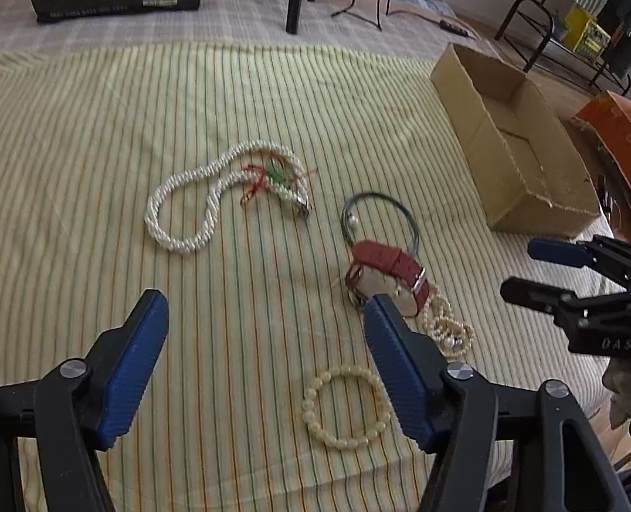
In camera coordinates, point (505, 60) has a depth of 60.6 in.
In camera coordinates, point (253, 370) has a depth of 8.5 in.
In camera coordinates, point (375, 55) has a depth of 16.8 in.
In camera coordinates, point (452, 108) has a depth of 15.6 in.
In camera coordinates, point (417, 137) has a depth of 14.4 in.
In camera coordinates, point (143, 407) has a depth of 7.2 in.
